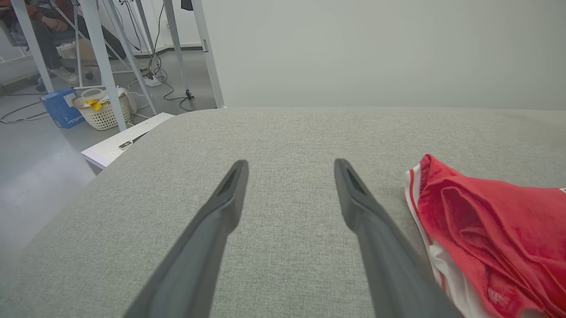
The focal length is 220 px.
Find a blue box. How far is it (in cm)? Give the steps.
Position in the image: (65, 115)
Edges: (56, 91), (70, 127)
Span in pixels = √((70 - 56)² + (127 - 91)²) = 39 px
Actual span ≈ 21.4 cm
Depth = focal length · actual span / span in pixels = 220 · 21.4 / 39 = 120.7 cm
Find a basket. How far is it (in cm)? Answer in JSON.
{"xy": [101, 118], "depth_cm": 113.9}
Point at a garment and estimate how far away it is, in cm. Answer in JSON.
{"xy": [492, 220], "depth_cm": 13.9}
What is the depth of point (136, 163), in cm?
30.9
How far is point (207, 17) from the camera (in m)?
0.465
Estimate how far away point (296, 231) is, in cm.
19.9
